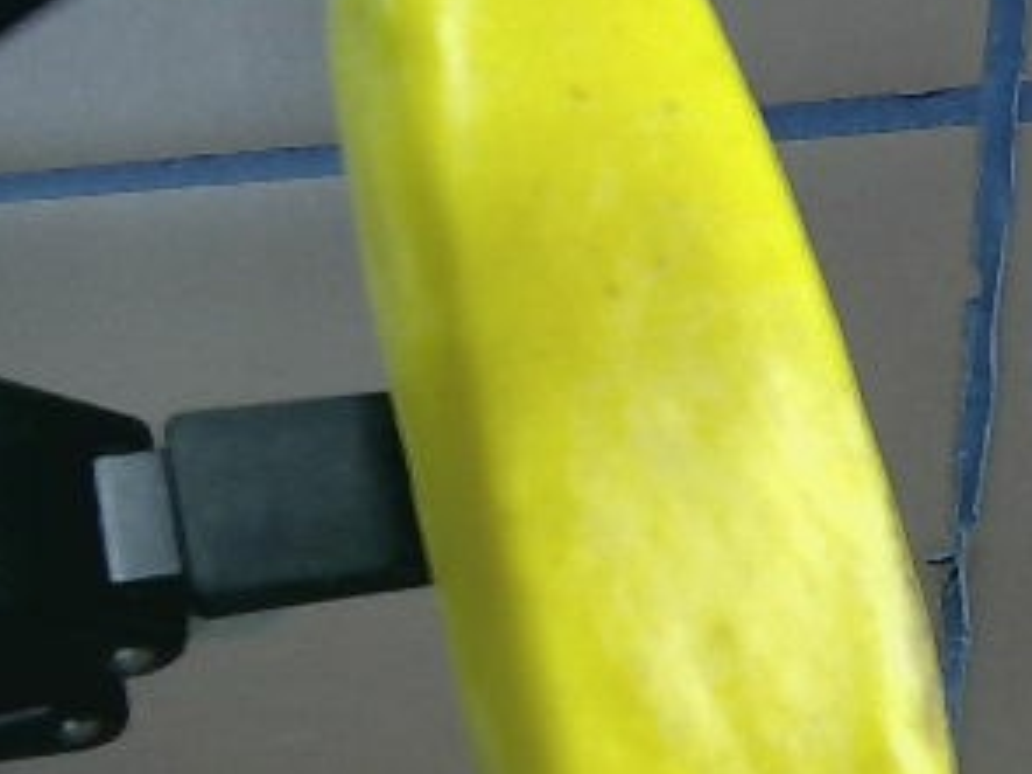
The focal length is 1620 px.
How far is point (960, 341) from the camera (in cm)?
38.5
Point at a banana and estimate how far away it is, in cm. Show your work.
Position in the image: (652, 492)
Edges: (471, 721), (924, 634)
Apparent size = sqrt((924 - 471)**2 + (721 - 634)**2) = 461 px
Actual size ~ 3.5 cm
Distance from the camera = focal length * actual size / apparent size = 1620 * 3.5 / 461 = 12.3 cm
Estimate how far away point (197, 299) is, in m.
0.494
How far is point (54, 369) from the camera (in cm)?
51.7
